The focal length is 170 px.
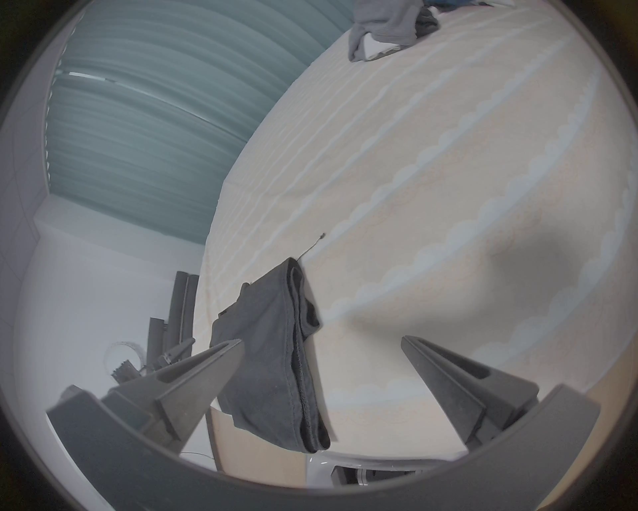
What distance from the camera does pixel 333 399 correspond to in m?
0.126

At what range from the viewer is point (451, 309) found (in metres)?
0.090

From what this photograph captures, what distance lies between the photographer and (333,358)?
0.461ft

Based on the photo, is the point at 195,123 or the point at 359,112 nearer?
the point at 359,112

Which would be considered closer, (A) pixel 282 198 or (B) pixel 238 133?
(A) pixel 282 198

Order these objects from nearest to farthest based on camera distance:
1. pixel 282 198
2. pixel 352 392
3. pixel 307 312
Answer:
pixel 352 392 → pixel 307 312 → pixel 282 198

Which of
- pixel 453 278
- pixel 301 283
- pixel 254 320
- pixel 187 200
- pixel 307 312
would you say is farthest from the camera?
pixel 187 200

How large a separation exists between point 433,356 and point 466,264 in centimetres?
6.6

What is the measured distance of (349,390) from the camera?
4.71 inches

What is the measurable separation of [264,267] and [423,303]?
235mm

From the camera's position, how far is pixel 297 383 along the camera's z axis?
0.481 feet

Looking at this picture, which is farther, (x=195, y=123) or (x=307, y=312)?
(x=195, y=123)

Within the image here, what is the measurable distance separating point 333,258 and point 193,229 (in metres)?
2.395

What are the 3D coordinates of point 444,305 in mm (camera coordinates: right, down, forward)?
(81, 31, 94)

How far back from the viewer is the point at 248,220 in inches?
15.88

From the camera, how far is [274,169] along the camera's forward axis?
37.3 centimetres

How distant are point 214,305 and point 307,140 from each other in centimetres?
48.8

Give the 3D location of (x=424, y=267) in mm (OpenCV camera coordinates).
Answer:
(75, 8, 110)

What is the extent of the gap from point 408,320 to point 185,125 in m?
1.830

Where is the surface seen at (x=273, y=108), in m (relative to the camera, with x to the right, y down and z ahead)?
(-0.278, -0.914, 0.844)

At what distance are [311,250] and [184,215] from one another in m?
2.236

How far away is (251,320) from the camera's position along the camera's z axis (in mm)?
229

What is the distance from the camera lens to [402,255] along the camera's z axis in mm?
125
